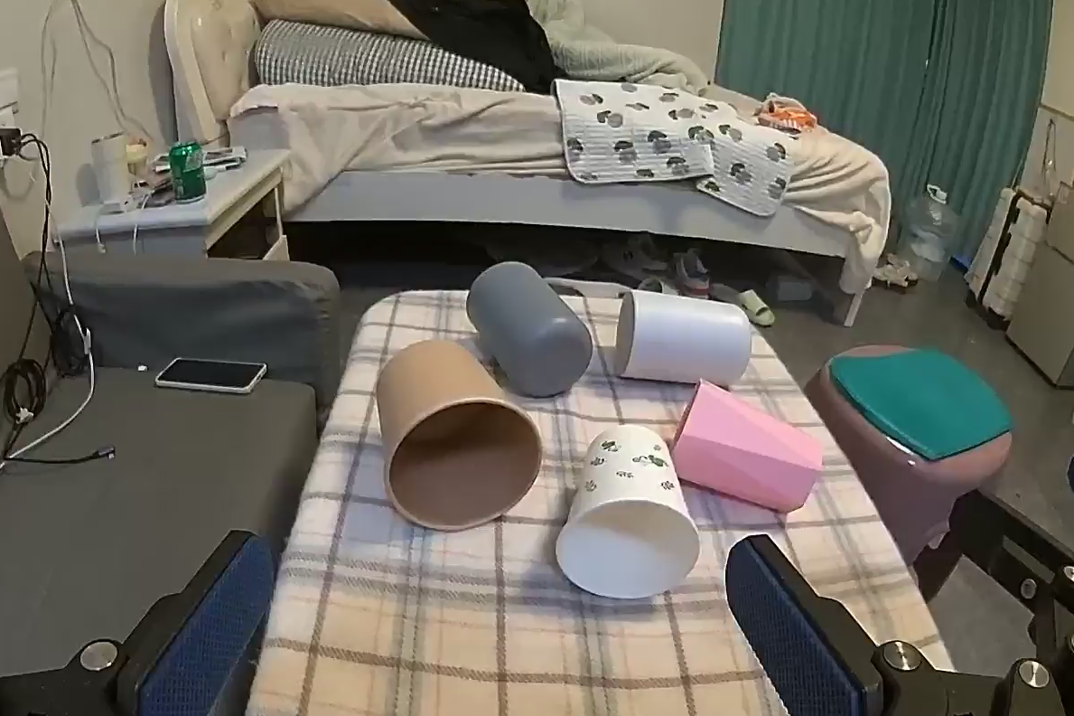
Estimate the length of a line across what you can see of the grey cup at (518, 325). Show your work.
True size ~ 11.8 cm
Opposite edges: (476, 279), (573, 384)
Size in pixels = sqrt((573 - 476)**2 + (384 - 279)**2) = 143 px
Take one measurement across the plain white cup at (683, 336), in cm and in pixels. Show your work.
True size ~ 6.8 cm
Opposite edges: (679, 381), (687, 297)
Size in pixels = sqrt((687 - 679)**2 + (381 - 297)**2) = 84 px
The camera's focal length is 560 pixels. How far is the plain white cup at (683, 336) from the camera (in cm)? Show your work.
Depth = focal length * true size / size in pixels = 560 * 6.8 / 84 = 45.3 cm
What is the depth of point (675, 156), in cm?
133.4
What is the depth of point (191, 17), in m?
1.054
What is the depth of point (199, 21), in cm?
108.6
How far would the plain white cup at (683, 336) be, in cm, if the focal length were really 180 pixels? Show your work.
Depth = focal length * true size / size in pixels = 180 * 6.8 / 84 = 14.6 cm
